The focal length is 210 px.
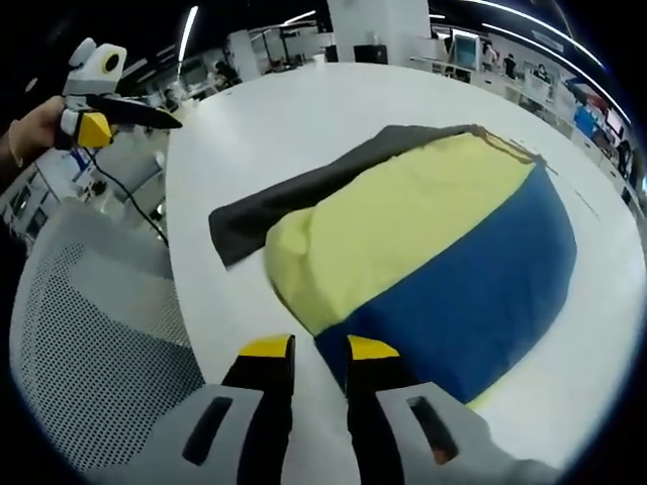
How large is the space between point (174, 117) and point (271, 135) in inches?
7.13

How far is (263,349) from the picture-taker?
0.09 m

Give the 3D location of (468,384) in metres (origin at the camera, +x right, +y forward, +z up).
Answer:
(0.088, 0.081, -0.083)

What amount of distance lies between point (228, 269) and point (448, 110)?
51.0 cm

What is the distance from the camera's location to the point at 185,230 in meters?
0.22

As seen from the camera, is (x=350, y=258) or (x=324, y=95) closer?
(x=350, y=258)

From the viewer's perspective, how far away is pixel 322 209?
159 mm

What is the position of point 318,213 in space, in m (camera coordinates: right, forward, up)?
(0.000, 0.156, 0.022)

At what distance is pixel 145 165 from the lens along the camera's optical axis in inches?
43.52

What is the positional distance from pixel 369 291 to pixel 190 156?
0.46 m

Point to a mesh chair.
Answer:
(91,344)

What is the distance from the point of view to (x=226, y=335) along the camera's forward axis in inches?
5.49

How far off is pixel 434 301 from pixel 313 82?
2.677 feet

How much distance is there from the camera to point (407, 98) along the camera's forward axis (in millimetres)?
399

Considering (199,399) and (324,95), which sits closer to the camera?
(199,399)

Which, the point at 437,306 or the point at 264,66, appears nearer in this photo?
the point at 437,306

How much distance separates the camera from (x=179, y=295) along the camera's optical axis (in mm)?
167

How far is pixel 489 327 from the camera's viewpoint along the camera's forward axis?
0.10 m
